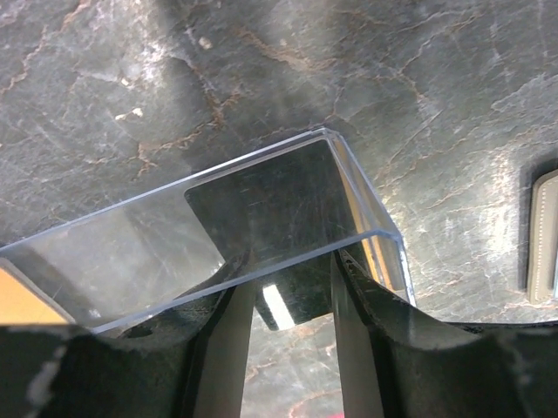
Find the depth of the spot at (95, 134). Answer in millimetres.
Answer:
About 127 mm from the camera.
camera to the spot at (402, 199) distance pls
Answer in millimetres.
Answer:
Roughly 161 mm.
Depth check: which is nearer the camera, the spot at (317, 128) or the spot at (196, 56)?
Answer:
The spot at (196, 56).
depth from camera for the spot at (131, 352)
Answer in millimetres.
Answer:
43 mm or so.
